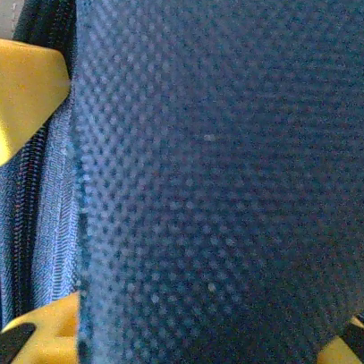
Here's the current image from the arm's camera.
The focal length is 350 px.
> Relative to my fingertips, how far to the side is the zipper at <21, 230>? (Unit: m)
left by 0.059
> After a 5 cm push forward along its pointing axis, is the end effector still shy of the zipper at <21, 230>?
No.
